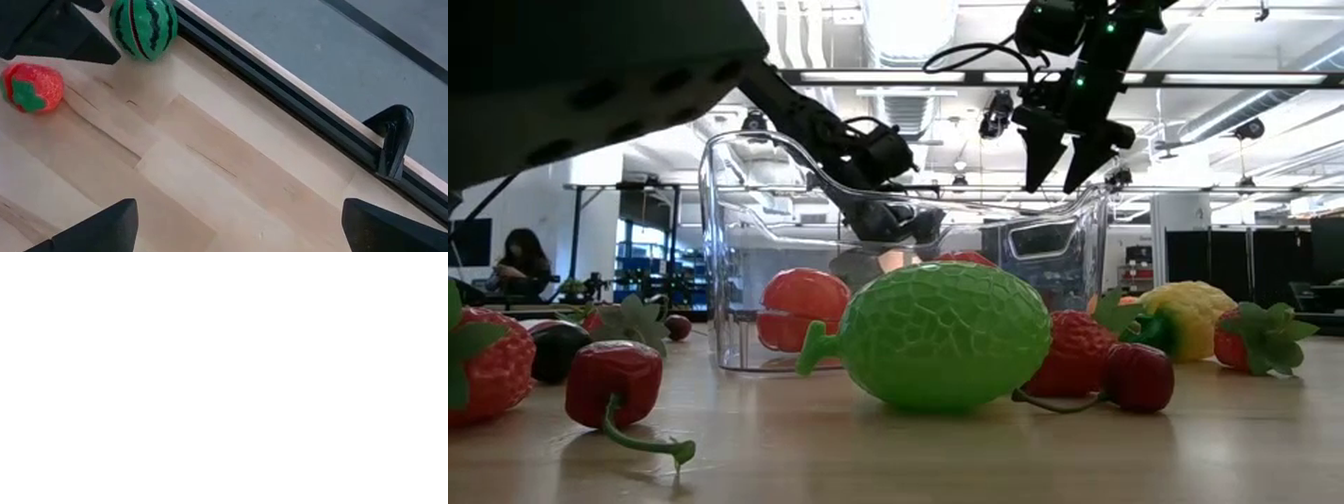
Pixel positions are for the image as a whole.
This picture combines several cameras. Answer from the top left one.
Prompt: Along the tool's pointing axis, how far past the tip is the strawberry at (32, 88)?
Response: Something like 16 centimeters.

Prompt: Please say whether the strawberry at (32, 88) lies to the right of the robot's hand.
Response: no

